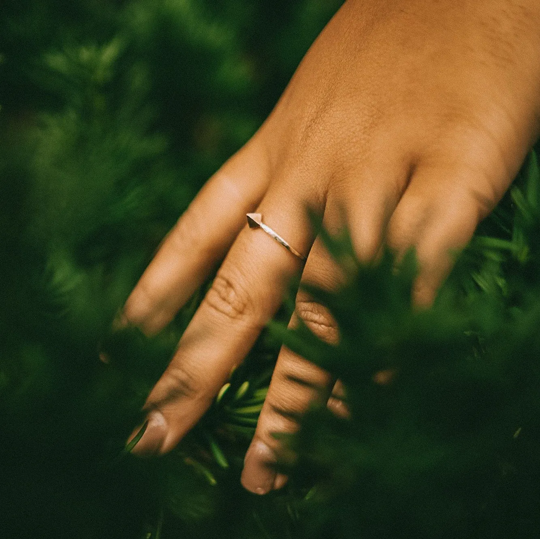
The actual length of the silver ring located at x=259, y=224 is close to 1.9 cm.
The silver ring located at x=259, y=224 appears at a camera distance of 16.2 cm.
